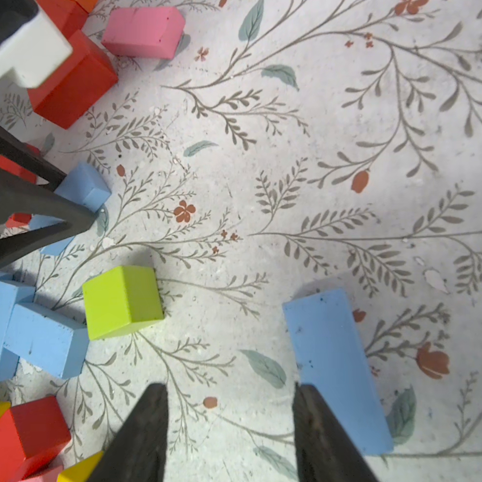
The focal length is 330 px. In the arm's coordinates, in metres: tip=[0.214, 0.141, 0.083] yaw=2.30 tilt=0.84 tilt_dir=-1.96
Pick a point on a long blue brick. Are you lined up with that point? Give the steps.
Long blue brick: at (333, 367)
Where the gripper would land, going straight down: (299, 368)
Gap right in the picture ~ 0.018 m
Gap up in the picture ~ 0.004 m
Picture right, in the arm's axes = (cos(yaw), sin(yaw)) = (cos(2.30), sin(2.30)) = (-0.666, 0.746)
Picture up, in the arm's axes = (-sin(yaw), cos(yaw)) = (-0.746, -0.666)
Move = gap right * picture right + gap up * picture up = 0.018 * (-0.666, 0.746) + 0.004 * (-0.746, -0.666) = (-0.015, 0.011) m
New position = tip + move = (0.214, 0.141) + (-0.015, 0.011) = (0.199, 0.152) m
Distance to move = sqrt((-0.015)**2 + 0.011**2) = 0.019 m
Lined up (within 0.02 m)? 0.019 < 0.02, so yes
